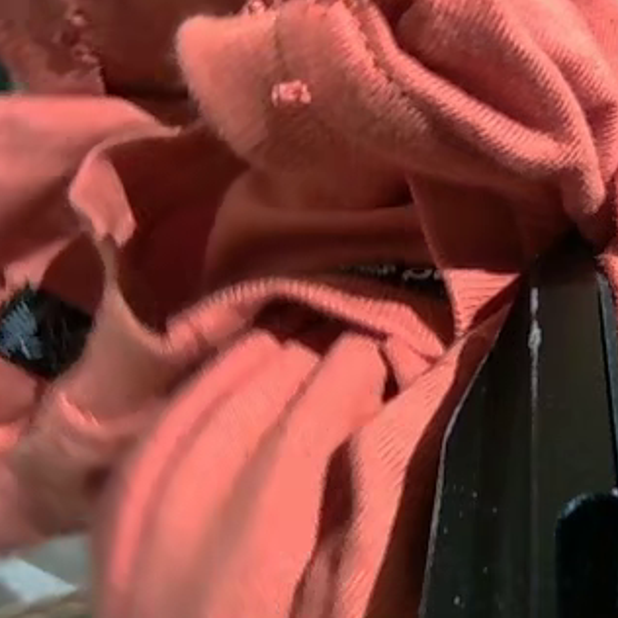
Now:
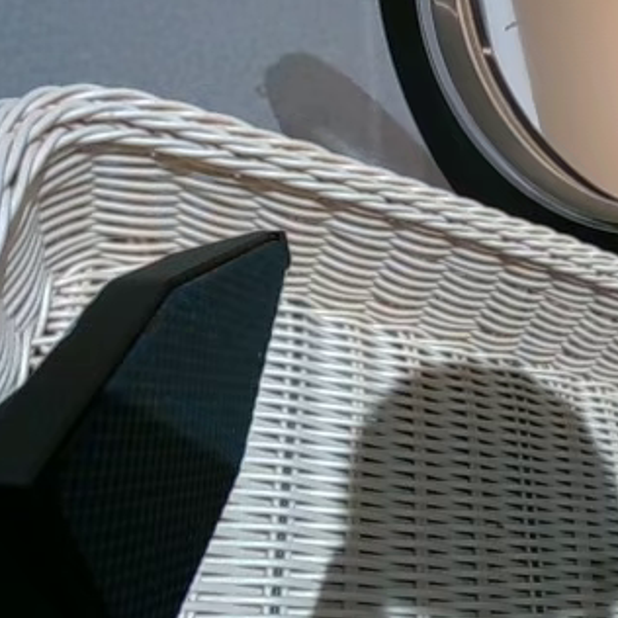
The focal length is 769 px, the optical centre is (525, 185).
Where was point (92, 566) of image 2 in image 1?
on the gripper
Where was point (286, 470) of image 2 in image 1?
out of view
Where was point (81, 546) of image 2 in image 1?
on the gripper
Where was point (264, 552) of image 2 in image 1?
out of view
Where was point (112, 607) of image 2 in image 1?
on the gripper
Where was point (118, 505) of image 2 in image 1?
on the gripper
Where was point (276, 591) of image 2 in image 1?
out of view
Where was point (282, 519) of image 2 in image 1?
out of view
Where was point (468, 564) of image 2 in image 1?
out of view
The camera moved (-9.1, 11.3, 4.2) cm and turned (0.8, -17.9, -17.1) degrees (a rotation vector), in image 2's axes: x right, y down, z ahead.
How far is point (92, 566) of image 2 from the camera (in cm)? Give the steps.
Match in image 1: it moves with the camera, so can't triangulate
Depth ≈ 6.4 cm
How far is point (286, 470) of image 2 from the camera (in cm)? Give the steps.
Match in image 1: out of view, so can't triangulate
Depth ≈ 25.8 cm
